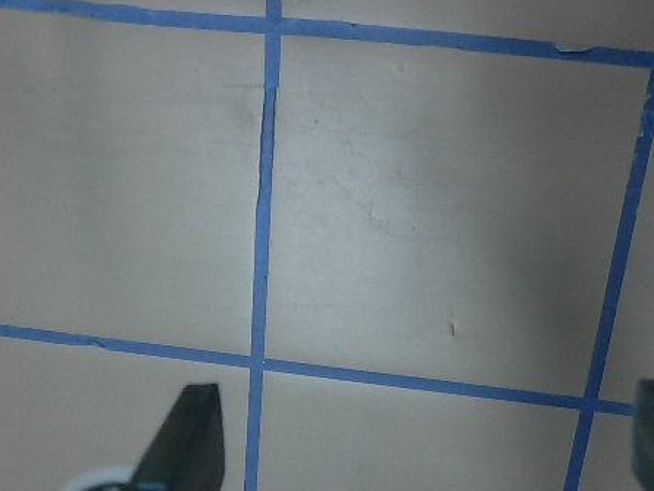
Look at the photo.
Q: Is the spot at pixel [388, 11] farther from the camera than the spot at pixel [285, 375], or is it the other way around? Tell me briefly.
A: Farther: the spot at pixel [285, 375]
